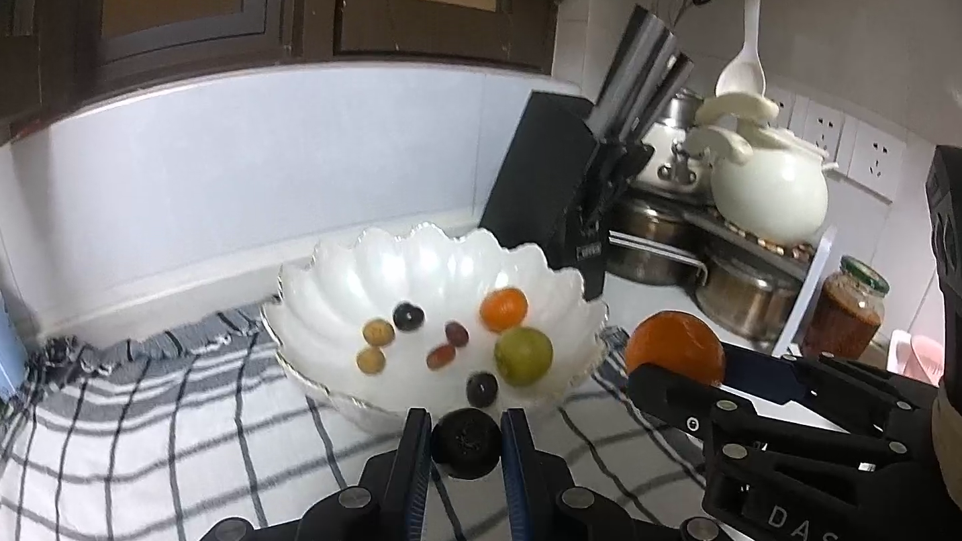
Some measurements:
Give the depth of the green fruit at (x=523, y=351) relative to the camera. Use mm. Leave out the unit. 318
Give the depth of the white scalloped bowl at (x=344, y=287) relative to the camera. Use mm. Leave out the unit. 403
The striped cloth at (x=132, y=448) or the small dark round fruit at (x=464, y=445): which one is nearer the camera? small dark round fruit
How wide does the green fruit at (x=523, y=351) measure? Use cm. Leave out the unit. 4.6
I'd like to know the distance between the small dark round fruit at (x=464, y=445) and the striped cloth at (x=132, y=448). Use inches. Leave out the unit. 11.9
